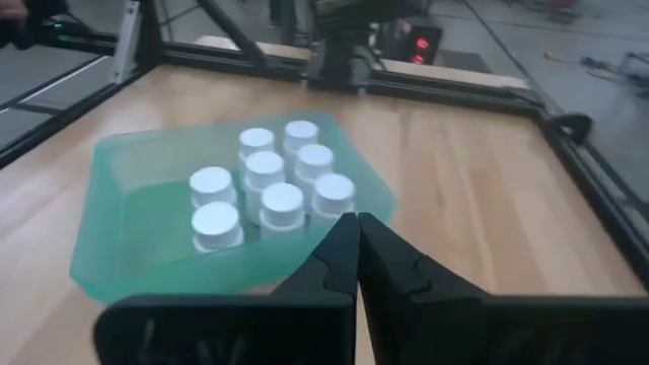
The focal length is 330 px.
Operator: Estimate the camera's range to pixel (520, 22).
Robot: Its depth is about 3.983 m.
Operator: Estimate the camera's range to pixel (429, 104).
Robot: Its depth is about 0.607 m.
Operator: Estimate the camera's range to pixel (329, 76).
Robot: Its depth is about 0.603 m.
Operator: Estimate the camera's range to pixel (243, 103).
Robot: Its depth is about 0.554 m.
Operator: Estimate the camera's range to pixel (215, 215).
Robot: Its depth is about 0.263 m.
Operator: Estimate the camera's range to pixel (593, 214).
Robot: Its depth is about 0.412 m.
